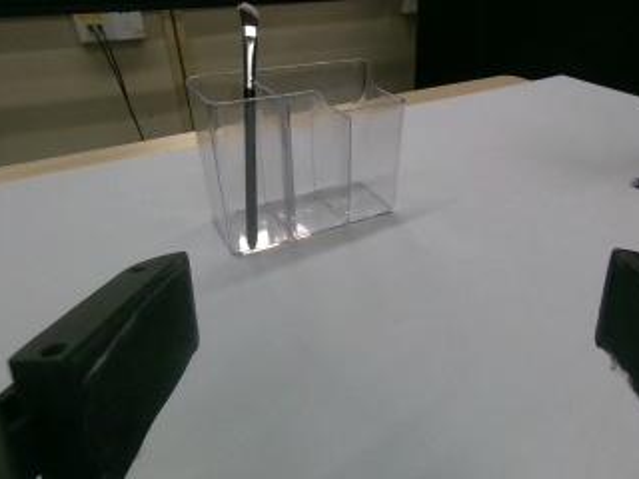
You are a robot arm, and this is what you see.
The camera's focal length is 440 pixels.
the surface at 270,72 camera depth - 11 in
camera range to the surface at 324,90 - 12 in
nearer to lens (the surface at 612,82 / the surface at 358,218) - the surface at 358,218
